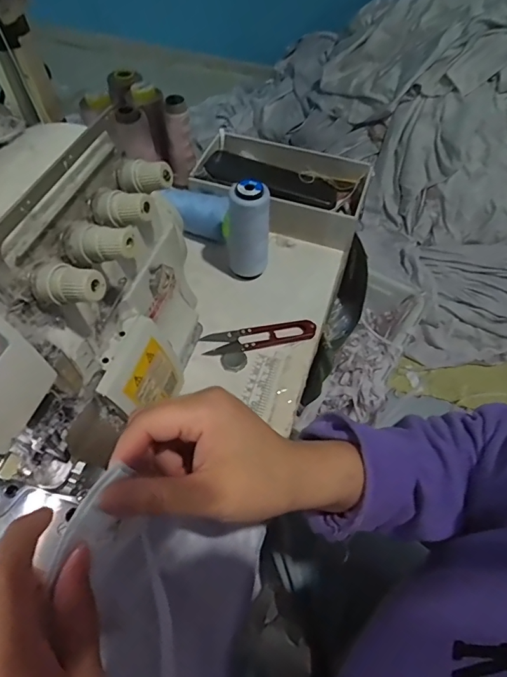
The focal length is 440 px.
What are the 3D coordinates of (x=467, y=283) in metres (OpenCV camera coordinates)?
(0.676, -0.173, 1.384)

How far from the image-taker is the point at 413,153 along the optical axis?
4.633 ft

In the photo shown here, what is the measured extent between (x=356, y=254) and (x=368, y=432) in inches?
13.79

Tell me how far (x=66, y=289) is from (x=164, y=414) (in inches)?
3.33

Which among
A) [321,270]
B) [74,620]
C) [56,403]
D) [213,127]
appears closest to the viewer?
[74,620]

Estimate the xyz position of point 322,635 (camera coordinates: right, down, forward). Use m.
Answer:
(0.086, 0.372, 0.551)

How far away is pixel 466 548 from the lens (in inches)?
12.42

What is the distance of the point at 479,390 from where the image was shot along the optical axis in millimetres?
1340

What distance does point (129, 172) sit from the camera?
28.5 cm

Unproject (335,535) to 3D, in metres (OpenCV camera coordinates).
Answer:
(0.058, 0.140, 0.312)

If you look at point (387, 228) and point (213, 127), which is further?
point (213, 127)

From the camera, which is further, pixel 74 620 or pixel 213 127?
pixel 213 127

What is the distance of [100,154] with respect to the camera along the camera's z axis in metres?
0.281

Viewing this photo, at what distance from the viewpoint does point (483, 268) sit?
1.399m

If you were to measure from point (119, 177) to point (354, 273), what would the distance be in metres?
0.412

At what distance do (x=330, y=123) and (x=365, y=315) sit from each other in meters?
0.926

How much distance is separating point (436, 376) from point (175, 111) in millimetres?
1128

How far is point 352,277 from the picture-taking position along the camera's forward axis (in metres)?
0.632

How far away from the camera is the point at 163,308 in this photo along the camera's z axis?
39.6cm

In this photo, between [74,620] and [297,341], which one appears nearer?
[74,620]

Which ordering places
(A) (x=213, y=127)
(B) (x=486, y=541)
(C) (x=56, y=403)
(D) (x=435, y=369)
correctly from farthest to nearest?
(A) (x=213, y=127)
(D) (x=435, y=369)
(B) (x=486, y=541)
(C) (x=56, y=403)

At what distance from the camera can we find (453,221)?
1407mm

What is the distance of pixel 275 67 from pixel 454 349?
1.547 m
